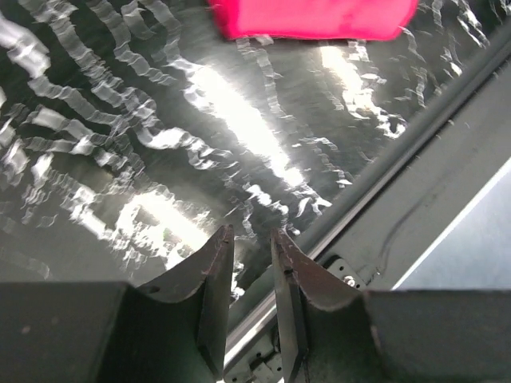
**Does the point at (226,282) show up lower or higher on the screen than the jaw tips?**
lower

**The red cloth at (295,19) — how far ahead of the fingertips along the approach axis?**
208 millimetres

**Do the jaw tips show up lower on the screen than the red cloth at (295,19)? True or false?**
true

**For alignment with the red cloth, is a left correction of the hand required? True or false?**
false

